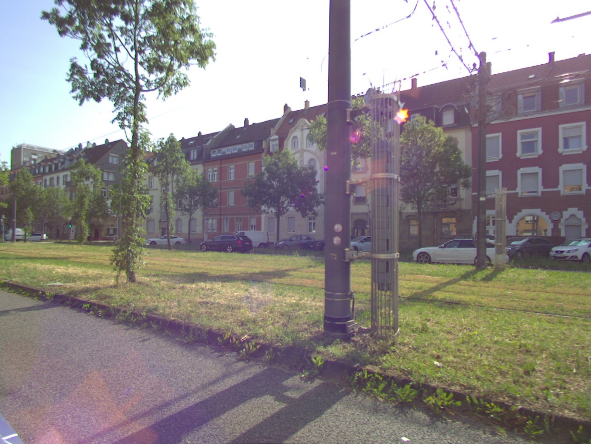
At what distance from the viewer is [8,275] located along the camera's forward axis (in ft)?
34.2

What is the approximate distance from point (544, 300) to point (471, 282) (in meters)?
3.05

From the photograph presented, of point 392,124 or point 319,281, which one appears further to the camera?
point 319,281

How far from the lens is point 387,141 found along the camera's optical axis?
167 inches

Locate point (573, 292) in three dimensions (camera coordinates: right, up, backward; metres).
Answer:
(6.48, -1.61, -9.08)

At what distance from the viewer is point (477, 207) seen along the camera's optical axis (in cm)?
1473

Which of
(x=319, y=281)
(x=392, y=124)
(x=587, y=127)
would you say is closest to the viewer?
(x=392, y=124)

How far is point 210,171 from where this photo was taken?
52504mm

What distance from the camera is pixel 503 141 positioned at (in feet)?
106

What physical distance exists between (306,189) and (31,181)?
1240 inches

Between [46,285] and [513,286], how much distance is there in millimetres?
11832

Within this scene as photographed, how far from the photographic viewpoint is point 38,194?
134 ft

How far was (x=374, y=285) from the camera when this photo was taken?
1012 cm

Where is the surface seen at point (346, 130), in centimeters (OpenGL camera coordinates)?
(63, 113, -470)

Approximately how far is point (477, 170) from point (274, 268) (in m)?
8.71

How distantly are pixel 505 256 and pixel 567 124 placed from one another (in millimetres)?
18346

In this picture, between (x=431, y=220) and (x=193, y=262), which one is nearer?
(x=193, y=262)

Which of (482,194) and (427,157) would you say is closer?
(482,194)

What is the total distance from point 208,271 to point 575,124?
31.1 m

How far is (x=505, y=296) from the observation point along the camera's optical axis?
8456 millimetres

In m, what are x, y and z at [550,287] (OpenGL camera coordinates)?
(6.46, -1.63, -9.83)

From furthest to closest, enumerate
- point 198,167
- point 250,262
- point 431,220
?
point 198,167 → point 431,220 → point 250,262

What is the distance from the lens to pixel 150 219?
60.4 m
